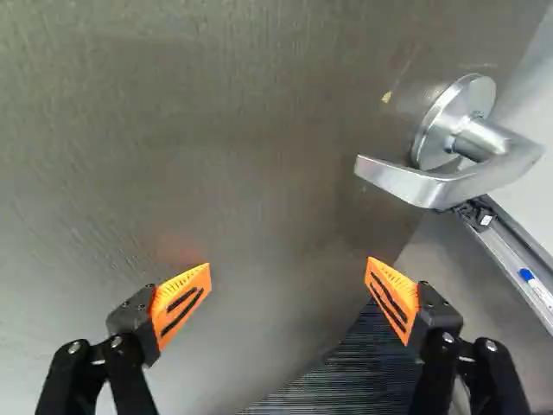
whats closer to the camera the spot at pixel 516,258 or the spot at pixel 416,329
Return JSON.
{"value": "spot at pixel 416,329"}
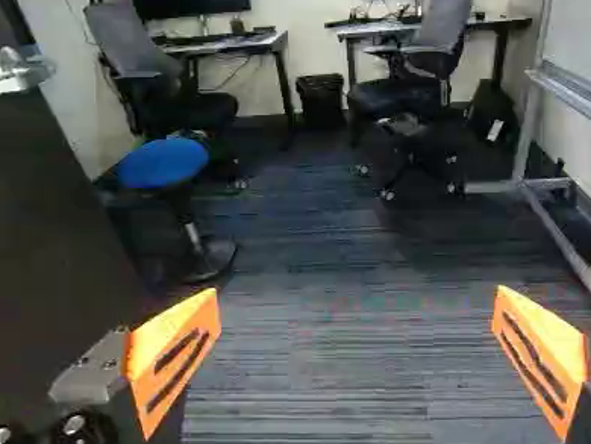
whats closer to the camera the spot at pixel 297,112 or the spot at pixel 417,370
Return JSON.
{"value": "spot at pixel 417,370"}
